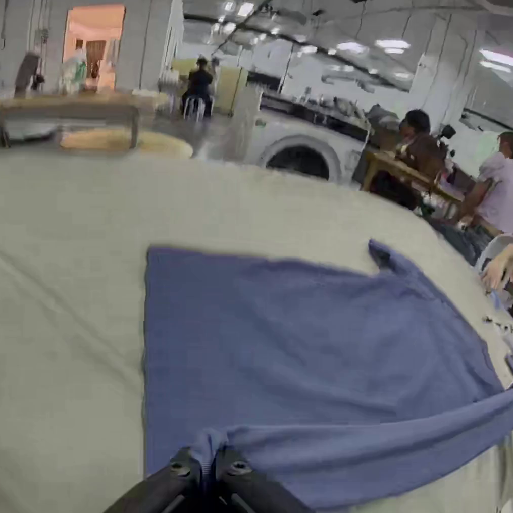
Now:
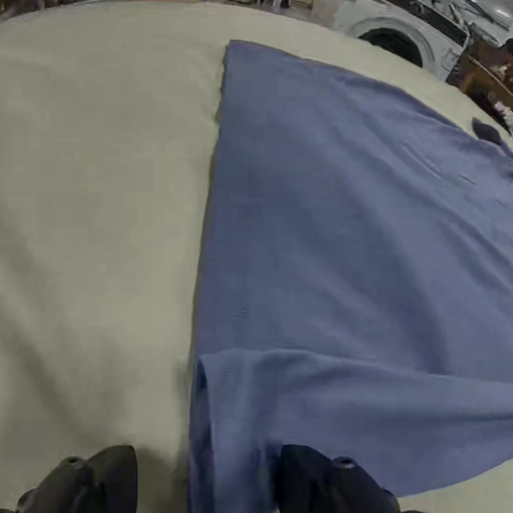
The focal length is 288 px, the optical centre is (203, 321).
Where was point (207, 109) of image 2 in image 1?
[133, 354]
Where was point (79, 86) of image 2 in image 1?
[35, 322]
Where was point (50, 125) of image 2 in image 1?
[23, 374]
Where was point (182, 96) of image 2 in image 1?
[114, 341]
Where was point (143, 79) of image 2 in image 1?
[84, 317]
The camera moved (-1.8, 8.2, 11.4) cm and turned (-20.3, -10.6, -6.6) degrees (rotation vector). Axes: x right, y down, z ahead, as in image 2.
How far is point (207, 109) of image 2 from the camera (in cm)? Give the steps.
Same point in image 1: (133, 354)
Lens distortion: too large to triangulate
Depth by eye ≈ 17.6 cm
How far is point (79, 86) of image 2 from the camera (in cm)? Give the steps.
Same point in image 1: (35, 322)
Lens distortion: too large to triangulate
Depth by eye ≈ 17.8 cm
